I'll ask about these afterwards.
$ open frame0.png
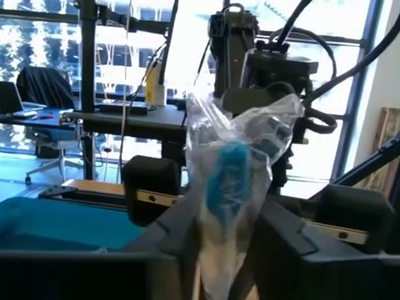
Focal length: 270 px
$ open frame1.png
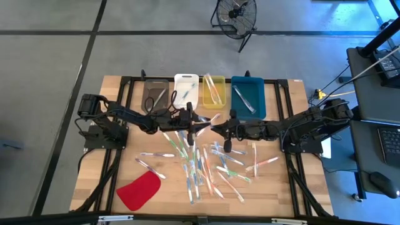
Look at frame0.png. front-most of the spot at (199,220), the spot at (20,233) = the spot at (199,220)
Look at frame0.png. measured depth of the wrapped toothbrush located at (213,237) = 0.08 metres
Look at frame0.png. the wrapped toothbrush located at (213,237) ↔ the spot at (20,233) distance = 0.52 metres
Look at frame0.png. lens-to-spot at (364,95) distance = 2.89 metres
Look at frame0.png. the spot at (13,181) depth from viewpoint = 2.67 metres
